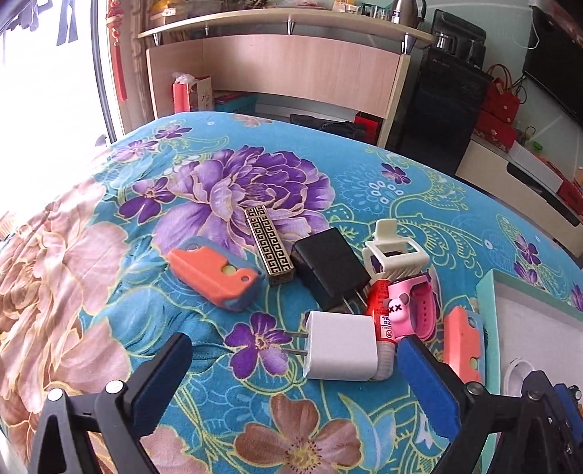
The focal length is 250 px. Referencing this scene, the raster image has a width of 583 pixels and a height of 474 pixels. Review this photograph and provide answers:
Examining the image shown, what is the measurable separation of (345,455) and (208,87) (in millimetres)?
1519

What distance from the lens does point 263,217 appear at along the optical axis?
218 millimetres

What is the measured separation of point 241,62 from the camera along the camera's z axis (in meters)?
1.22

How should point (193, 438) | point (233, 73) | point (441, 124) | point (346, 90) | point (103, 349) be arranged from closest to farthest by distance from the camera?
point (193, 438) < point (103, 349) < point (441, 124) < point (346, 90) < point (233, 73)

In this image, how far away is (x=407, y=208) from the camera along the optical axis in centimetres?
26.5

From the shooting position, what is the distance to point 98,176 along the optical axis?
261 millimetres

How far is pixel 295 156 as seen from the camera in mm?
321

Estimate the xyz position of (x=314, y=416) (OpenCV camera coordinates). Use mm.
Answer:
(14, 108, 120)

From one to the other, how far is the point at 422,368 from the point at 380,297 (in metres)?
0.09

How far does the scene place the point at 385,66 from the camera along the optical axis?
3.246ft

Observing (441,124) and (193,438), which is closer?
(193,438)

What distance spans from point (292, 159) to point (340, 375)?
0.871 ft

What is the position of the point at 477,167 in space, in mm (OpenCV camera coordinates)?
(959, -390, 980)

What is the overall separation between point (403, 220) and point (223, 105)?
1.40 metres

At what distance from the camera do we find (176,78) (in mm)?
1047

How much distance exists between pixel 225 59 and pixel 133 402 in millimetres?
1710

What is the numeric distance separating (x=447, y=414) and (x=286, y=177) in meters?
0.27

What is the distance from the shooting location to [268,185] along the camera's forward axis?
27.4 centimetres

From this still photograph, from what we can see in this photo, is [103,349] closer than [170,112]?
Yes

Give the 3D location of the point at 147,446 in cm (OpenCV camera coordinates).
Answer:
(-8.9, 12.4, 8.9)

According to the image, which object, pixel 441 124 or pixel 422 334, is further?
pixel 441 124

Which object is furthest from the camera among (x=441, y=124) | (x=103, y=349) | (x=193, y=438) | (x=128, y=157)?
(x=441, y=124)

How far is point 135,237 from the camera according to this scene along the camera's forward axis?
206mm
